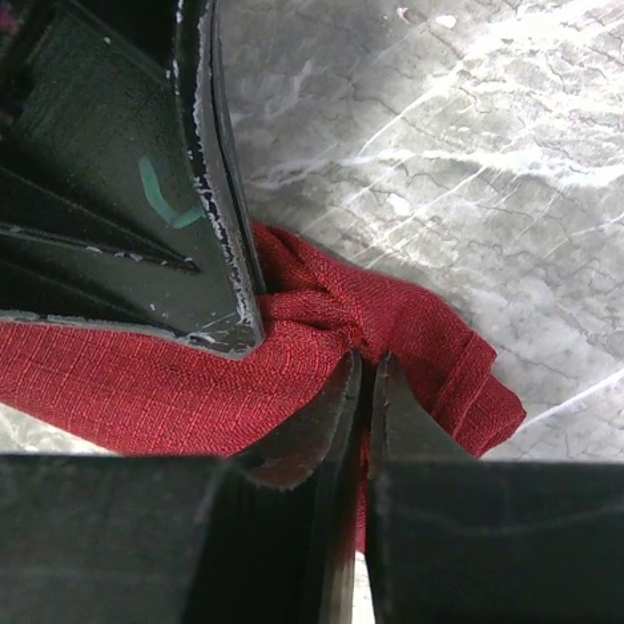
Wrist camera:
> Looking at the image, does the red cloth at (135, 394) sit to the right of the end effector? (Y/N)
N
